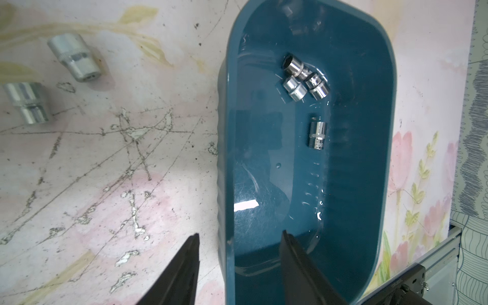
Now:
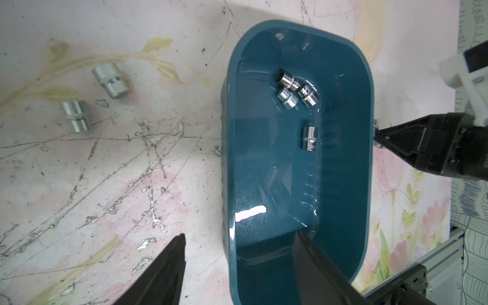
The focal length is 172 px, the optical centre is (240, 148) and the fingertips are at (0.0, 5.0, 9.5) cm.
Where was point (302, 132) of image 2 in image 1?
[309, 128]
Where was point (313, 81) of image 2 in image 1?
[324, 69]
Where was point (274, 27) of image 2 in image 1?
out of view
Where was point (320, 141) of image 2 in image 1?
[329, 138]
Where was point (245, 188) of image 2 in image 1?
[244, 191]
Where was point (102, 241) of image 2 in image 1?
[71, 256]
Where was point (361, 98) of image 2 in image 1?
[379, 89]
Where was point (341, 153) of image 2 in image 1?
[352, 151]
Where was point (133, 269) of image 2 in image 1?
[112, 286]
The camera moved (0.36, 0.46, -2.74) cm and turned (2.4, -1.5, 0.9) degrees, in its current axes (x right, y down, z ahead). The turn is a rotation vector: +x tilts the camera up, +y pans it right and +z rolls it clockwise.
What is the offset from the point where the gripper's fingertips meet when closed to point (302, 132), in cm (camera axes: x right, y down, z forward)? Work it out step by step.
Same point in image 1: (309, 128)
Lens distortion: small
With the camera's turn undone = (309, 128) rotated by (-2.4, 1.5, -0.9) degrees = (314, 134)
Disparity in x = 314 - 302 = 12 px
Pixels from centre = 314 - 240 = 74 px
Depth = (focal length · move right - pixels from centre · move ahead) / disparity = (172 · 0.36 - 74 · (-2.74)) / 12 = (61.92 - (-202.76)) / 12 = 264.68 / 12 = 22.1 cm
Right of the camera ≈ 7.9 cm
Down from the camera ≈ -1.9 cm
From the fingertips = (right, down, depth) - fingertips = (7.9, -1.9, 22.1) - (0.0, 5.0, 9.5) = (7.9, -6.9, 12.6) cm
Is that point where the fingertips would close? no
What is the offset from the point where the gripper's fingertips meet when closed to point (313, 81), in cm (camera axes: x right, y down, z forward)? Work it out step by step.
Same point in image 1: (324, 69)
Lens distortion: small
With the camera's turn undone = (324, 69) rotated by (-2.4, 1.5, -0.9) degrees = (327, 75)
Disparity in x = 327 - 313 = 14 px
Pixels from centre = 327 - 240 = 87 px
Depth = (focal length · move right - pixels from centre · move ahead) / disparity = (172 · 0.36 - 87 · (-2.74)) / 14 = (61.92 - (-238.38)) / 14 = 300.3 / 14 = 21.4 cm
Right of the camera ≈ 9.1 cm
Down from the camera ≈ -7.9 cm
From the fingertips = (right, down, depth) - fingertips = (9.1, -7.9, 21.4) - (0.0, 5.0, 9.5) = (9.1, -12.9, 11.9) cm
Is that point where the fingertips would close? no
